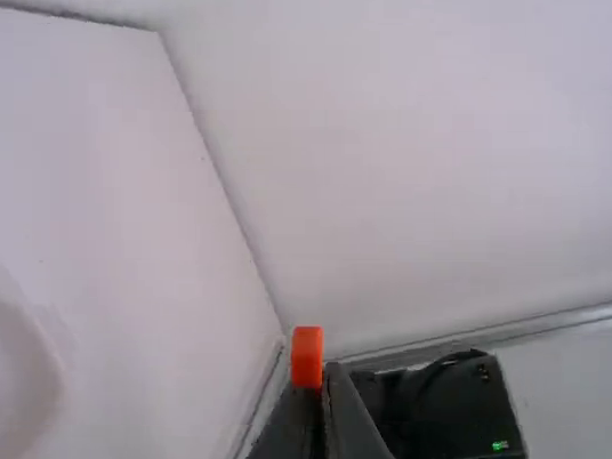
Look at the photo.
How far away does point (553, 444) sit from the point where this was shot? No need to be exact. approximately 35 in
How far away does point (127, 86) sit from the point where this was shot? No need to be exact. approximately 28 in
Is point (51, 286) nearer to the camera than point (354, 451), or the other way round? point (354, 451)
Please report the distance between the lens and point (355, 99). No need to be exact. approximately 33 in
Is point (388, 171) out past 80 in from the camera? nope
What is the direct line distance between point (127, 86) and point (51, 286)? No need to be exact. approximately 15 in
